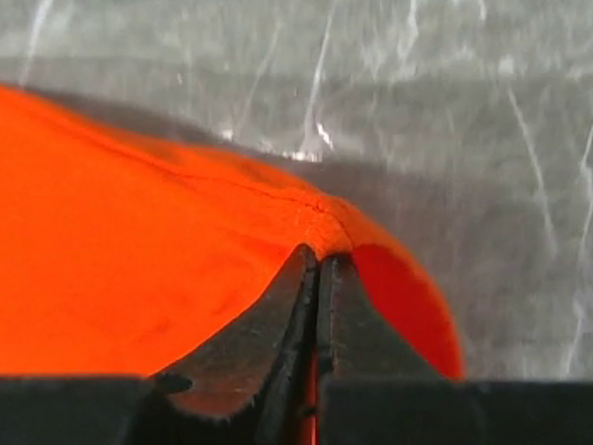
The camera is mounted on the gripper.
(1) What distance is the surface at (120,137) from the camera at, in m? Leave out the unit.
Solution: 0.257
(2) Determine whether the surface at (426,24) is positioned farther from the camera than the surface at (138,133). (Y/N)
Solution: N
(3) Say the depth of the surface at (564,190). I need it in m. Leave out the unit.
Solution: 0.209
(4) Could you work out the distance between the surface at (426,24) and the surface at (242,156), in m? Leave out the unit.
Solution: 0.079
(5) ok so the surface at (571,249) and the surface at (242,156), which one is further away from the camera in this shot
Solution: surface at (242,156)
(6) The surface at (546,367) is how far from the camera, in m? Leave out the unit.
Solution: 0.213
